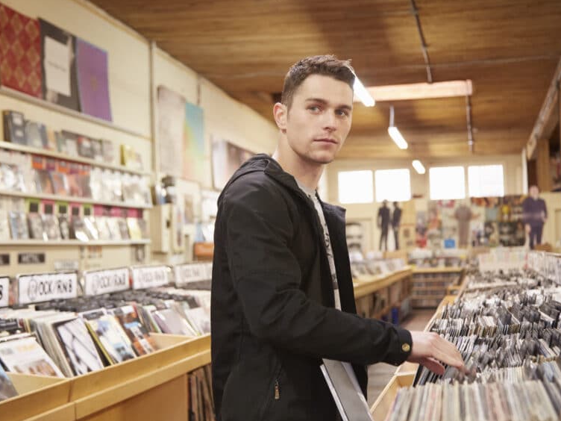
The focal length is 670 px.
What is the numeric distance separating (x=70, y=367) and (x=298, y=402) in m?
1.79

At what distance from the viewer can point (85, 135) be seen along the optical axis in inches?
323

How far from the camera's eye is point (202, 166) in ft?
38.9

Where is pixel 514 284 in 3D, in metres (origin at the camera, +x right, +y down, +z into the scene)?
(1.69, 0.53, 4.84)

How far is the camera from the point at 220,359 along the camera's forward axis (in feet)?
5.80

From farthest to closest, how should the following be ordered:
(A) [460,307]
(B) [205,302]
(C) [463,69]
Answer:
(C) [463,69], (B) [205,302], (A) [460,307]

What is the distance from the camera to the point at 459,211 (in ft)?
58.9

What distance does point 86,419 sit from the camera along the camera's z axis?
295cm

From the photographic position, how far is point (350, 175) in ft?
77.1

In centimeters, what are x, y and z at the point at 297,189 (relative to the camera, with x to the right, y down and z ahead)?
(4, -6, 175)

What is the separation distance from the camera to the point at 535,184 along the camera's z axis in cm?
2207

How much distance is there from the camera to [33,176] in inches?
278

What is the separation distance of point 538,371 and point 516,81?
1185 cm

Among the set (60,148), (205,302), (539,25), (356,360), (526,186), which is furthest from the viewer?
(526,186)

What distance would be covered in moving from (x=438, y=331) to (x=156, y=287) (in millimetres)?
3528

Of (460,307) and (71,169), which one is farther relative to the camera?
(71,169)

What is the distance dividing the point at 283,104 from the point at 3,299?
260cm

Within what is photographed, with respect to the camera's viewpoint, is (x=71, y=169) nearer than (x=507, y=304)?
No

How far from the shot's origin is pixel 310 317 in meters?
1.51

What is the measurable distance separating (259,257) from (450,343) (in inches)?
20.9

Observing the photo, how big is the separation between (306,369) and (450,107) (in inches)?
538

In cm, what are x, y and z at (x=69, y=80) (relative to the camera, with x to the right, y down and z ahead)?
(-246, -152, 793)

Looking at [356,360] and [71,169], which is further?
[71,169]
